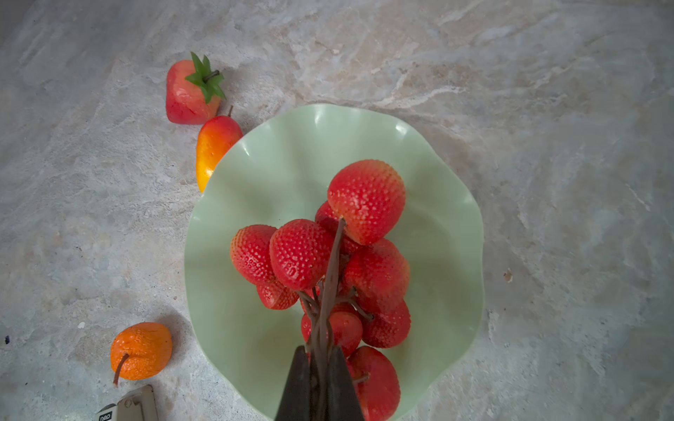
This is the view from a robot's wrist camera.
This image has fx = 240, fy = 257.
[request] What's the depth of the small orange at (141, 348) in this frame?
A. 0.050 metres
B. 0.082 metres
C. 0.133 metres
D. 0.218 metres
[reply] D. 0.218 metres
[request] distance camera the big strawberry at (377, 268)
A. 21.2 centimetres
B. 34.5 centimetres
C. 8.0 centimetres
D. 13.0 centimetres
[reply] D. 13.0 centimetres
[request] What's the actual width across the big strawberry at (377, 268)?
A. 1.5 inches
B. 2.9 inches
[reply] A. 1.5 inches
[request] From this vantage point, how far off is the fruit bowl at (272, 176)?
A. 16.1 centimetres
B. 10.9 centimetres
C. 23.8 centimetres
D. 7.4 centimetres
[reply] C. 23.8 centimetres
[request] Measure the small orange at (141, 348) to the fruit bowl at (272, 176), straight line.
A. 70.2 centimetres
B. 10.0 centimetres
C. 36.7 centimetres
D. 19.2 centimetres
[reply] D. 19.2 centimetres
